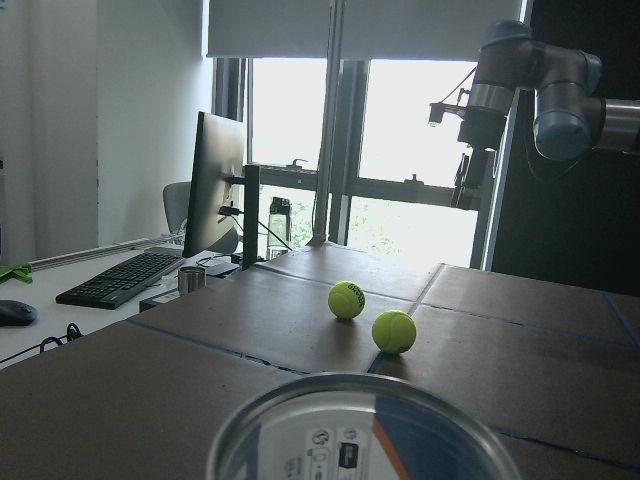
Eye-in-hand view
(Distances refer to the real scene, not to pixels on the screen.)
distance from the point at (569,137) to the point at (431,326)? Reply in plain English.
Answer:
It comes to 38.8 cm.
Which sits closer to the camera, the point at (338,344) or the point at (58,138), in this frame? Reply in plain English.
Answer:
It's the point at (338,344).
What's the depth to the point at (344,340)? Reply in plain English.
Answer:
74.7 cm, roughly.
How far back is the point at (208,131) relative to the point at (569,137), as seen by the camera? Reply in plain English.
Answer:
By about 28.1 cm.
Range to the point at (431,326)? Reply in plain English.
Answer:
That's 84.0 cm.
